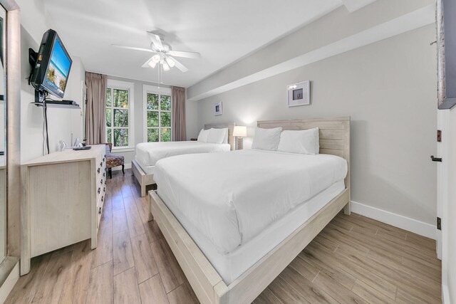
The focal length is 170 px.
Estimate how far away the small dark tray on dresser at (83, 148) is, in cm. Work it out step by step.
Edges: (72, 149), (91, 147)
Actual span ~ 24.4 cm
Span in the image = sqrt((91 - 72)**2 + (149 - 147)**2) = 19 px
Depth = focal length * actual span / span in the image = 170 * 24.4 / 19 = 218.3 cm
